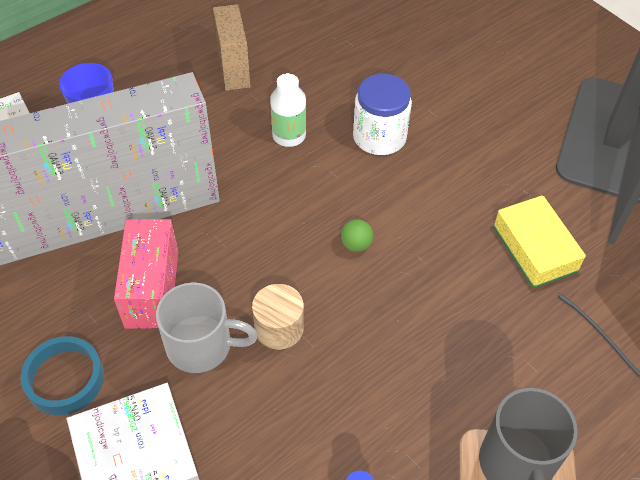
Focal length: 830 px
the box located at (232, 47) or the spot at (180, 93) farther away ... The box located at (232, 47).
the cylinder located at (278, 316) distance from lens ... 0.989 m.
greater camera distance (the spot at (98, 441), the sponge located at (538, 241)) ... The sponge located at (538, 241).
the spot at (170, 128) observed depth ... 1.008 m.
